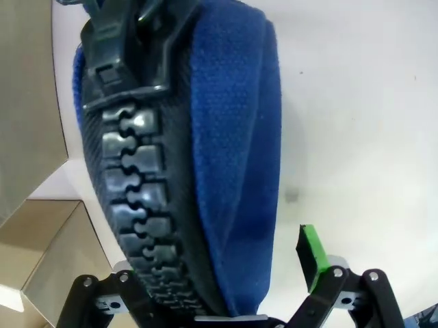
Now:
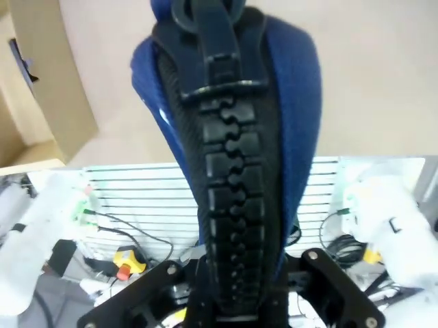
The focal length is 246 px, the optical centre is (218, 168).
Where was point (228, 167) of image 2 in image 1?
moved
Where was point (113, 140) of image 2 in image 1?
out of view
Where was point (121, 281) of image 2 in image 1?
out of view
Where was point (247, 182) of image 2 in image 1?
moved
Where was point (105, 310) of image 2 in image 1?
on the gripper
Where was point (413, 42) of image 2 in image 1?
out of view
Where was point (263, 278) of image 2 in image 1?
on the gripper
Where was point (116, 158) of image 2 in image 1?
out of view
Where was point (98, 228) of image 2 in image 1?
out of view
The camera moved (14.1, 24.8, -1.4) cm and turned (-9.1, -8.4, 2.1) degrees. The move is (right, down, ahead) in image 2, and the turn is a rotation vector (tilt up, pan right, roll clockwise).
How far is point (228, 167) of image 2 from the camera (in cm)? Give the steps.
In image 1: it moved, so can't triangulate
Estimated depth: about 6.1 cm
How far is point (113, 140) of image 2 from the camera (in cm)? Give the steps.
In image 1: out of view, so can't triangulate
Estimated depth: about 33.0 cm
